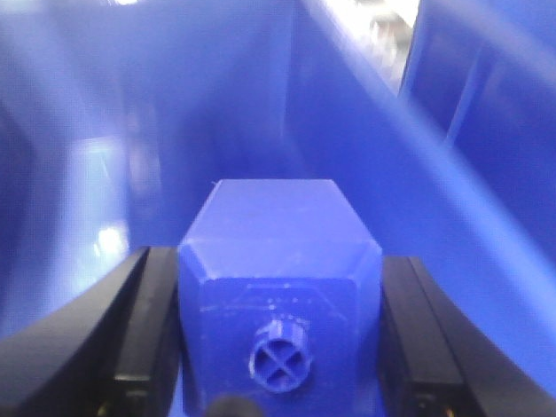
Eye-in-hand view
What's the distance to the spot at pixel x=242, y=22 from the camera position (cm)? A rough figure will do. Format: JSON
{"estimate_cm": 43}
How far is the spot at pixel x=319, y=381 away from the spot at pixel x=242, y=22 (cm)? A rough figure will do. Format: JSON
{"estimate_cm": 41}
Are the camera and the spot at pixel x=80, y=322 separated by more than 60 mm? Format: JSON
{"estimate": true}
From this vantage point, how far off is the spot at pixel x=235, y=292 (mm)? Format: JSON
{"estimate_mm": 84}
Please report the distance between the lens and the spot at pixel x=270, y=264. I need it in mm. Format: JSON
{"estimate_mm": 85}
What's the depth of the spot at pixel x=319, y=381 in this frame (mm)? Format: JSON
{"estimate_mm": 91}
